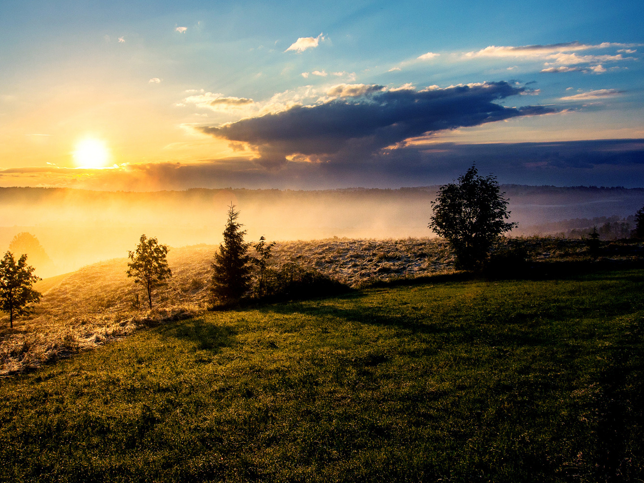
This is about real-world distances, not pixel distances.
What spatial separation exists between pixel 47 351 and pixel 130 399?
8.45 meters

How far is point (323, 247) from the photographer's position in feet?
170

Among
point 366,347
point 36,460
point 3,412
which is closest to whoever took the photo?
point 36,460

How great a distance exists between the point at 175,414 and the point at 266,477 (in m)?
4.15

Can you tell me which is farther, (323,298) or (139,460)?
(323,298)

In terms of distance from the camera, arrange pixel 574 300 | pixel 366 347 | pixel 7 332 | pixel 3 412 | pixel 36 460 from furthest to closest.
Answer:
1. pixel 7 332
2. pixel 574 300
3. pixel 366 347
4. pixel 3 412
5. pixel 36 460

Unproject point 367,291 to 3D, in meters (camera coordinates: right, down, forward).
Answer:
(3.74, 4.31, 29.66)

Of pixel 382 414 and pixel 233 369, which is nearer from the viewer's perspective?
pixel 382 414

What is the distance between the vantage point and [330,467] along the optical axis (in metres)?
7.96

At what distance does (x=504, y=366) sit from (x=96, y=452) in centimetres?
1330

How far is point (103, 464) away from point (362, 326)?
42.7 feet

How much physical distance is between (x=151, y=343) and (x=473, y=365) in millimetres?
15393

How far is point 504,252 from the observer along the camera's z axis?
3301cm

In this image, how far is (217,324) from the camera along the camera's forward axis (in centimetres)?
2088

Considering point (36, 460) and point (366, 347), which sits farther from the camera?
point (366, 347)

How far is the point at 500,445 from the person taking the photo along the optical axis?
8646 mm

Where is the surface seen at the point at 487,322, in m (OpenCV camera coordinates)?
(8.24, 4.11, 18.06)

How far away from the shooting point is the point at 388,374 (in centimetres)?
1267

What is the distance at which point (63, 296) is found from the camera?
139 ft

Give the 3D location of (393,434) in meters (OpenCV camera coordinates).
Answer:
(1.83, 5.06, 9.13)

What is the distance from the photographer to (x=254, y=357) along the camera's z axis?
1467 centimetres

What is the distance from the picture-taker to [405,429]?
9346 millimetres

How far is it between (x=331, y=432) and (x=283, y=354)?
5.96 m
